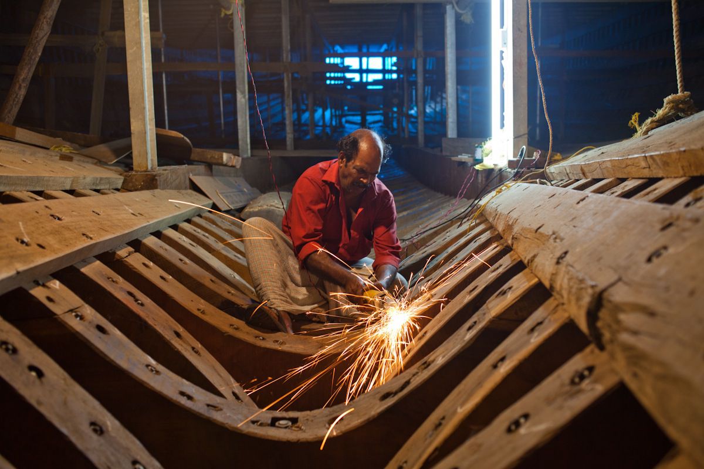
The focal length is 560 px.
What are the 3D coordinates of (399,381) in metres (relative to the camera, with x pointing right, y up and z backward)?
(0.17, -0.53, -2.03)

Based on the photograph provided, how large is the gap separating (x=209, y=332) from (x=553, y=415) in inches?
80.8

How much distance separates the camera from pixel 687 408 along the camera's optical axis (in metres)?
0.74

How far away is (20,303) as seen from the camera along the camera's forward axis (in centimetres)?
193

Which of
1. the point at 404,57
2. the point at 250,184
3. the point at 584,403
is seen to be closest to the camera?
the point at 584,403

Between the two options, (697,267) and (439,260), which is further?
(439,260)

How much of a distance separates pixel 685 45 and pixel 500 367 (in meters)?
13.0

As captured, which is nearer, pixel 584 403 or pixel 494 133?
pixel 584 403

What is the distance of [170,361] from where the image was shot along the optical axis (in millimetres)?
2414

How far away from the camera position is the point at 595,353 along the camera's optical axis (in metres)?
1.12

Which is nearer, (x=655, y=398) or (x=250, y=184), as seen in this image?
(x=655, y=398)

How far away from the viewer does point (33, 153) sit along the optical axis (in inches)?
173

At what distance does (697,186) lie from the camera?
1761 millimetres

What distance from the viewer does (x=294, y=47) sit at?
19406 mm

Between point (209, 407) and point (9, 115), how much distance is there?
5463 mm

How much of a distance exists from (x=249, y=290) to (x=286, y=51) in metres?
8.54

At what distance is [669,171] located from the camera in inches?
74.6

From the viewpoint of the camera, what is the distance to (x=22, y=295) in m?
1.91

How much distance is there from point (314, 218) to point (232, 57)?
820 inches

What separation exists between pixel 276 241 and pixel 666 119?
97.3 inches

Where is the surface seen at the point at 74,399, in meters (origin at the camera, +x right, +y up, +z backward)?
(-0.77, -0.46, -1.56)

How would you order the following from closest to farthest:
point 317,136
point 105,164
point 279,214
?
point 105,164, point 279,214, point 317,136

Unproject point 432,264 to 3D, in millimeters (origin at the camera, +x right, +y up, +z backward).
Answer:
(576, -216, -4012)
